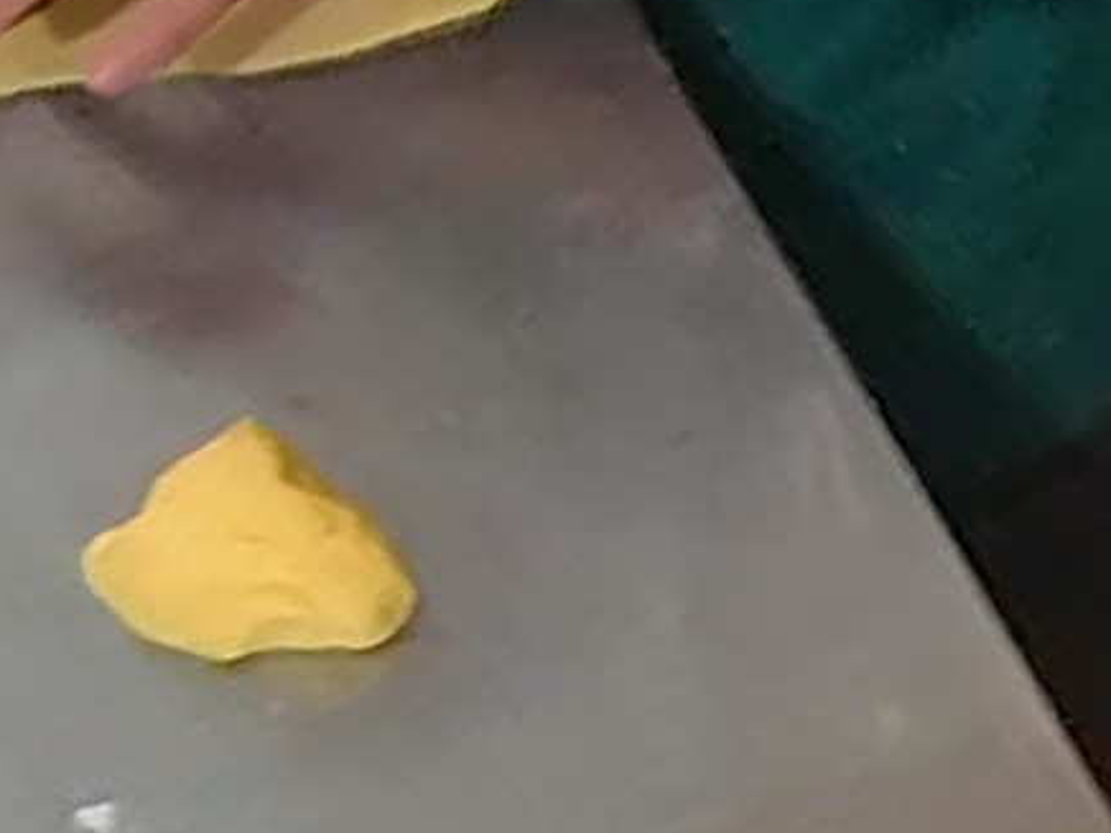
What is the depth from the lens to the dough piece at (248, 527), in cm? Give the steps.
Edge pixels: (183, 456), (373, 651)
Physical size parallel to the image plane ≈ 6.1 cm
Size in the image = √((373 - 183)² + (651 - 456)²) = 272 px
Focal length ≈ 1980 px
Depth = focal length · physical size / size in the image = 1980 · 6.1 / 272 = 44.4 cm
